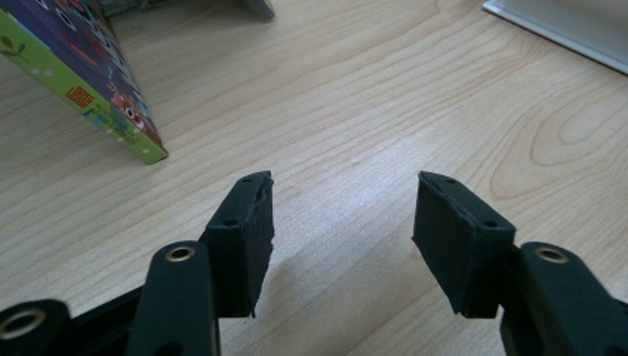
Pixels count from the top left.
Which is at less depth: the surface at (329, 163) or the surface at (363, 92)? Use a full sentence.
Looking at the surface at (329, 163) and the surface at (363, 92), the camera sits closer to the surface at (329, 163).
What's the distance to the surface at (505, 169) from the camera position? Use a full sentence.
From the lens, the surface at (505, 169) is about 140 millimetres away.
Which is closer to the camera if you compare the surface at (282, 275) and the surface at (461, 45)? Use a full sentence.
Between the surface at (282, 275) and the surface at (461, 45), the one closer to the camera is the surface at (282, 275).
How far is the surface at (504, 132) from me, looking through this camera? Use a full sentence.
The estimated depth of the surface at (504, 132) from the camera is 153 millimetres.
